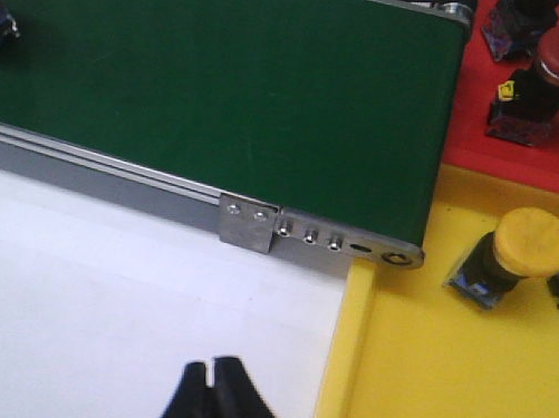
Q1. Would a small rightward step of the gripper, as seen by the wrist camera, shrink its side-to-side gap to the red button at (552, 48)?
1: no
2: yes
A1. 2

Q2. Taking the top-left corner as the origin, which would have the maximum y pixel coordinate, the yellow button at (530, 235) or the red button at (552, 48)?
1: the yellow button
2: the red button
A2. 1

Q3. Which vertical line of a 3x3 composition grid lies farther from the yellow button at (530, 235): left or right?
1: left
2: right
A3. 1

